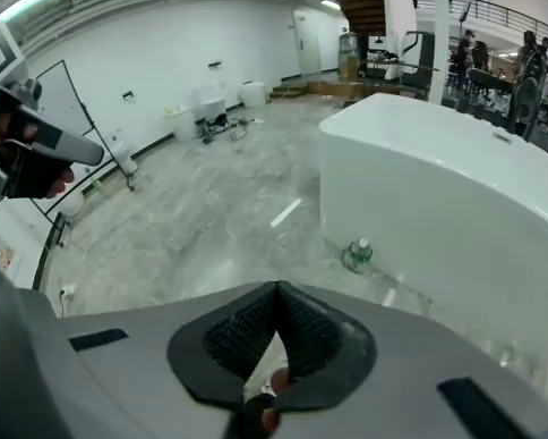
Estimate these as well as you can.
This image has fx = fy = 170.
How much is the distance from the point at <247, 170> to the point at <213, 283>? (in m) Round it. 1.02
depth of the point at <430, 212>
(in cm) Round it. 39
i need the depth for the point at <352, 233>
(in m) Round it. 0.71
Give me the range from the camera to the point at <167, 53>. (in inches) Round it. 76
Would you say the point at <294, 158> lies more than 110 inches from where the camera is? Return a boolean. false
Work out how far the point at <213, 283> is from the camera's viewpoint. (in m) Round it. 0.85
